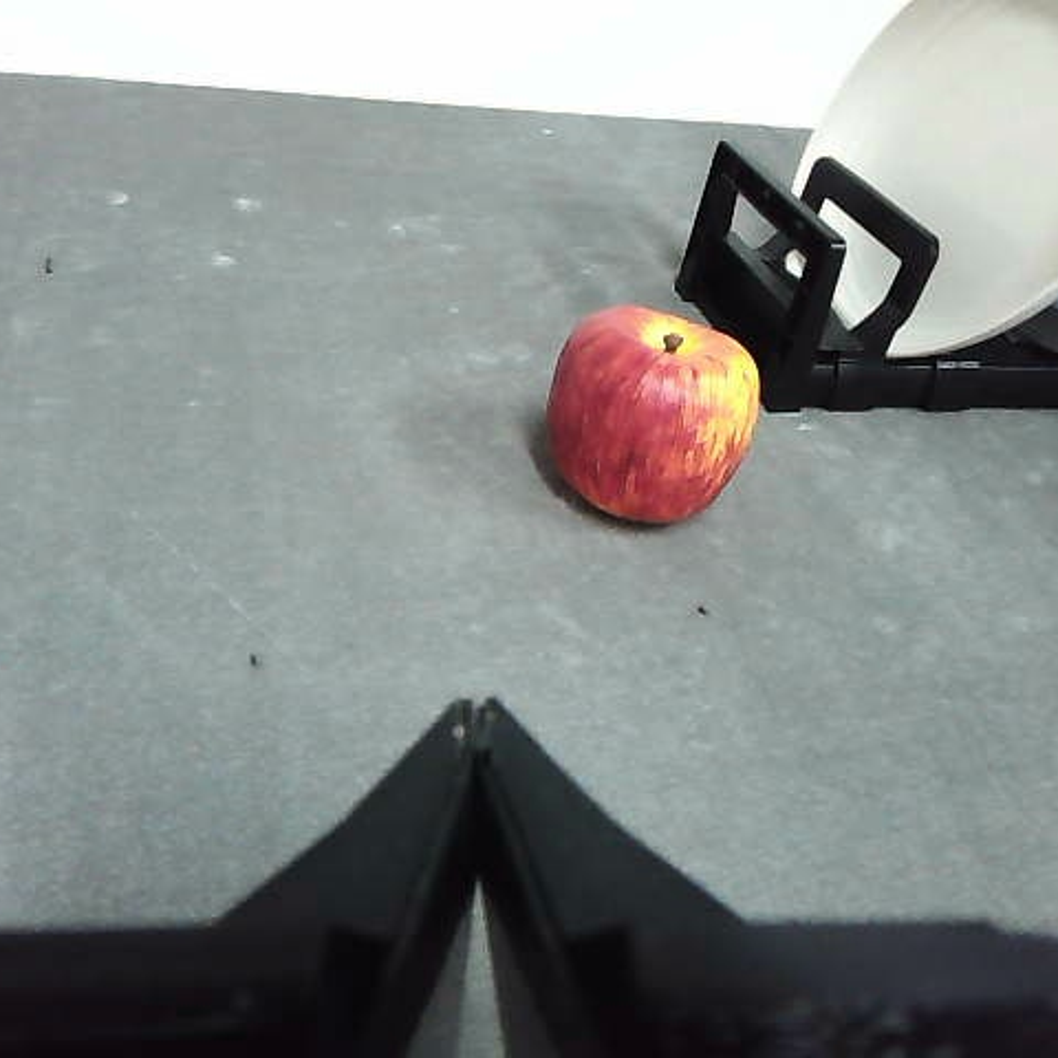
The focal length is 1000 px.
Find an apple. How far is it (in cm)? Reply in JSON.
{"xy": [651, 406], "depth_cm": 33.1}
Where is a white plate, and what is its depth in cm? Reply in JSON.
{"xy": [1003, 120], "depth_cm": 47.2}
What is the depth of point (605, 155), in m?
0.687
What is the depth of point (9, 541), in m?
0.315
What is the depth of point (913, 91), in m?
0.518
